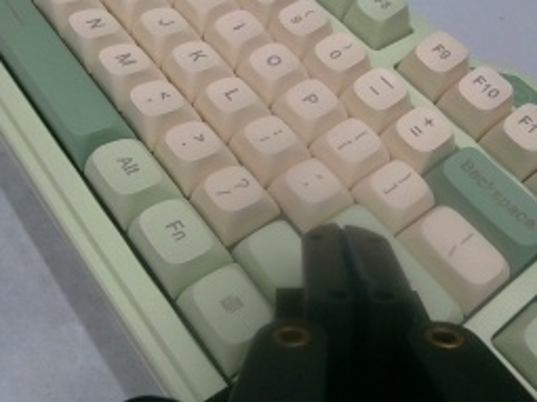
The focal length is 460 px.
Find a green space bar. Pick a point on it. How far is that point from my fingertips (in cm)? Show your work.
Where the fingertips would meet: pixel (338, 279), depth ≈ 11.2 cm
Green space bar: pixel (85, 121), depth ≈ 12.4 cm
Forward = object depth - fingertip depth = 12.4 - 11.2 = 1.2 cm
Right of the fingertips ≈ -6.8 cm
Down from the fingertips ≈ -4.2 cm
Straight-line distance = sqrt(forward^2 + right^2 + down^2) = sqrt(1.2^2 + (-6.8)^2 + (-4.2)^2) = 8.1 cm
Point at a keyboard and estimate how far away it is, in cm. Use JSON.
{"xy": [217, 125], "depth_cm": 13.2}
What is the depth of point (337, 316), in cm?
7.6
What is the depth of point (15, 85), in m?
0.14
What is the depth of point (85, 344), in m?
0.12
